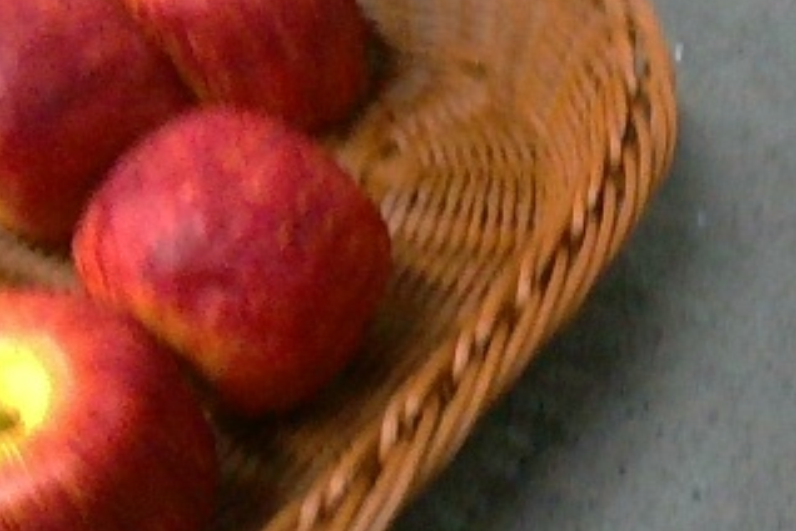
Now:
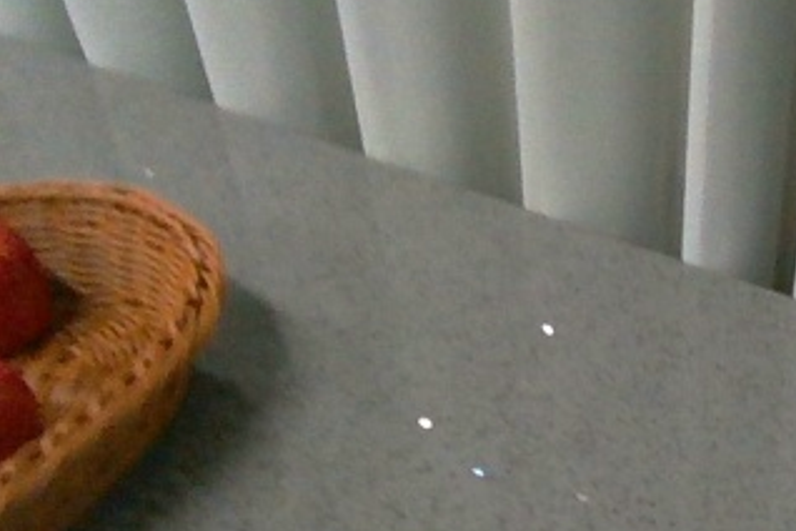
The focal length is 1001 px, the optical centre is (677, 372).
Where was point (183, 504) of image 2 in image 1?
[594, 428]
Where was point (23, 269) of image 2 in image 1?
[340, 4]
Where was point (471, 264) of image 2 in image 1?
out of view
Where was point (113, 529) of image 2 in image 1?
[496, 460]
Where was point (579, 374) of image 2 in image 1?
out of view
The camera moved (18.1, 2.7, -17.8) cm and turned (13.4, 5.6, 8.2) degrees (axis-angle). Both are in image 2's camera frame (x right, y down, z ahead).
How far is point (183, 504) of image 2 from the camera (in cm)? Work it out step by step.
Match in image 1: (594, 428)
Lens distortion: small
Without the rotation = (594, 428) rotated by (-13.4, -5.6, -8.2) degrees = (515, 692)
Parallax in x = 515 - 183 = 332 px
Pixels from centre = 515 - 677 = -162 px
Depth = (focal length · move right - pixels from centre · move ahead) / parallax = (1001 · 18.1 - (-162) · (-17.8)) / 332 = (18118.1 - 2883.6) / 332 = 15234.5 / 332 = 45.9 cm
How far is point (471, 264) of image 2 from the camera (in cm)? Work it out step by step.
Match in image 1: out of view, so can't triangulate
Estimated depth ≈ 61.5 cm
